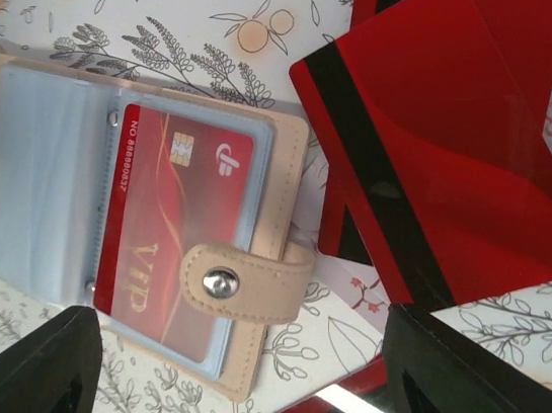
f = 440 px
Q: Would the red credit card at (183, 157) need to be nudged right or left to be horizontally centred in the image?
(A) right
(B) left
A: (A)
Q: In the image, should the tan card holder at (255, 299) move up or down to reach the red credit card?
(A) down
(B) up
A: (B)
